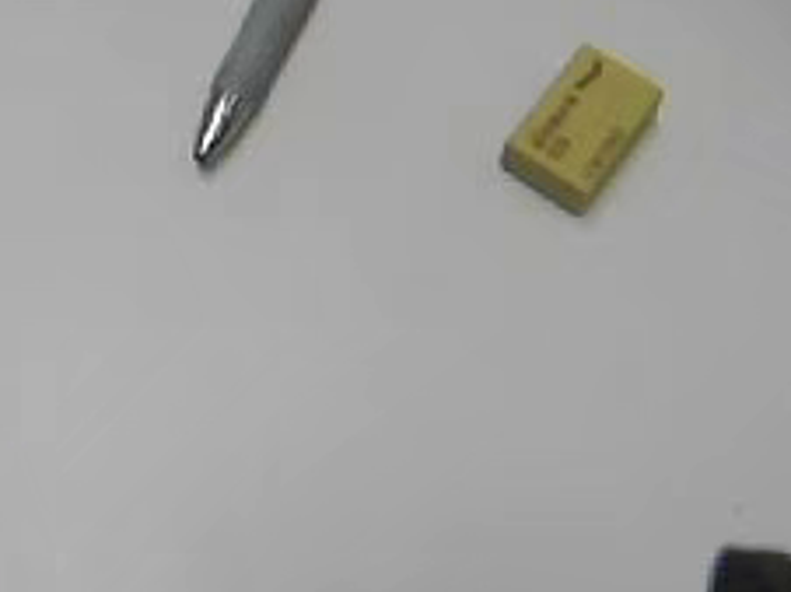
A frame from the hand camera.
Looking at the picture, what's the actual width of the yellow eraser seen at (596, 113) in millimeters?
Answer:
21 millimetres
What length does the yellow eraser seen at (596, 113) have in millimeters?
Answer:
35 millimetres
